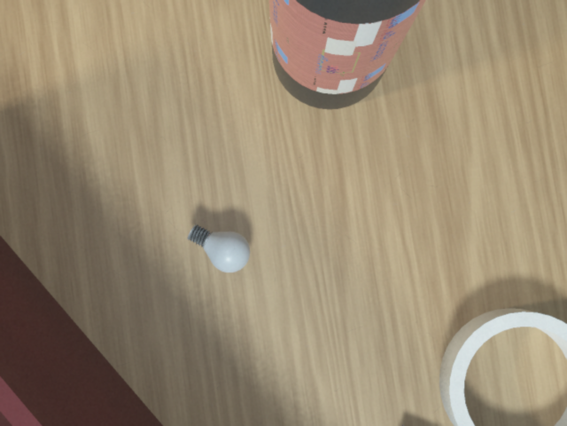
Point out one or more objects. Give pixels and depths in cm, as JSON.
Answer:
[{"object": "bulb", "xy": [222, 248], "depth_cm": 36.6}]

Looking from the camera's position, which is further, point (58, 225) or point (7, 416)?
point (58, 225)

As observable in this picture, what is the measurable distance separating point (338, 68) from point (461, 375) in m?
0.196

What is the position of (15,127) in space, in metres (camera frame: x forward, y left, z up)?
(0.396, 0.176, 0.056)

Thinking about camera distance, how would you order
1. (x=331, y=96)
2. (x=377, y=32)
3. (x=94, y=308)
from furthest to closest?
(x=94, y=308) > (x=331, y=96) > (x=377, y=32)

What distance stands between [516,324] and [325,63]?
19.5 centimetres

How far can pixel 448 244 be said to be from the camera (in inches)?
15.40

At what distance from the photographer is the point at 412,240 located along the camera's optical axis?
39.1 cm

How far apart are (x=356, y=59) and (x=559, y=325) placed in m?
0.205

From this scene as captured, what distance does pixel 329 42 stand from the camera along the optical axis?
27.2 cm

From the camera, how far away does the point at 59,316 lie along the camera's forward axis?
0.375 m

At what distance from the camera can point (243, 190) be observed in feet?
1.290

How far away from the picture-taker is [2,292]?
33.2cm

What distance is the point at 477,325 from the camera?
0.370 m

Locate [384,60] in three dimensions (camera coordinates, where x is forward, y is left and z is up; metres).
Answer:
(0.318, -0.053, 0.080)

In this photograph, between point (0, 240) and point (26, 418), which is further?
point (0, 240)

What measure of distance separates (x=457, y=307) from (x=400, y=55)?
168mm

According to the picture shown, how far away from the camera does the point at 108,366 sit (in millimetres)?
380
